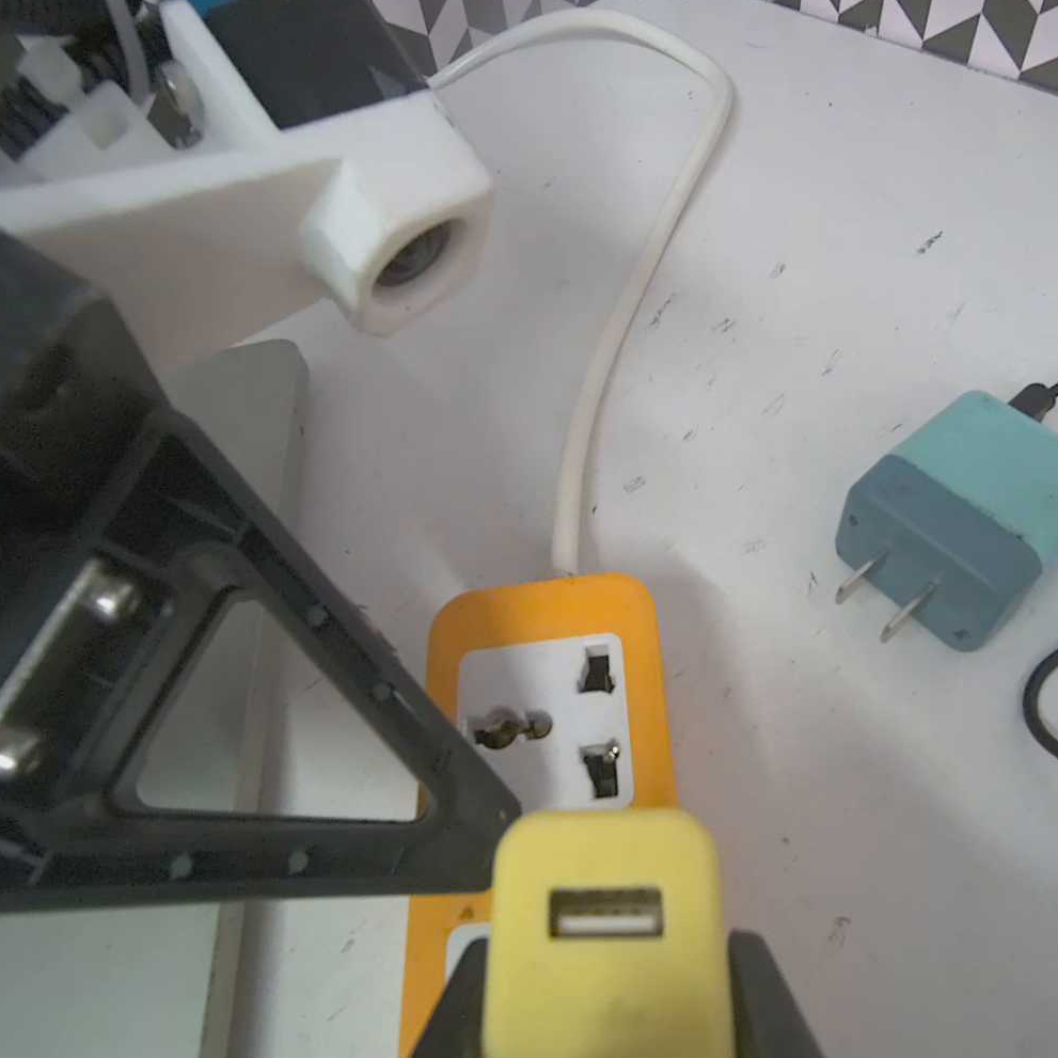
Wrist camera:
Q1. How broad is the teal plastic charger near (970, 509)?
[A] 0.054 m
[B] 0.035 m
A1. A

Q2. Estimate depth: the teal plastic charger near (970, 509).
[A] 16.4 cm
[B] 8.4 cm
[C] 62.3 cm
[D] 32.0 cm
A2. A

